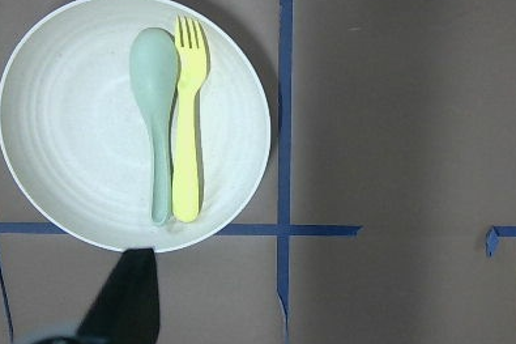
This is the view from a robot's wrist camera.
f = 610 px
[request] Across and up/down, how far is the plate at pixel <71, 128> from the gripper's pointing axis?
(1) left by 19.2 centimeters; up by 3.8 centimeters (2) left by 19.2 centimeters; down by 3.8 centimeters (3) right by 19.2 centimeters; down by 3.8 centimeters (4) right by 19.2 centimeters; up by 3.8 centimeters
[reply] 2
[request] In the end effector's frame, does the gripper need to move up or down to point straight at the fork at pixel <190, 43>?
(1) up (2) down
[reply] 1
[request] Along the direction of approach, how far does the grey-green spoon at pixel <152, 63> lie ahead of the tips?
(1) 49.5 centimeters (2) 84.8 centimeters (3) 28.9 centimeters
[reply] 3
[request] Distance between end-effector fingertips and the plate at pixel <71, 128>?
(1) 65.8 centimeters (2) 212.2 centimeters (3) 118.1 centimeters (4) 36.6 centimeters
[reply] 4
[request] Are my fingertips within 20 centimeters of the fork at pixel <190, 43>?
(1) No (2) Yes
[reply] 1
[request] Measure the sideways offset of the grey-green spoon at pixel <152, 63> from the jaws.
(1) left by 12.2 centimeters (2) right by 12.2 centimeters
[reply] 1
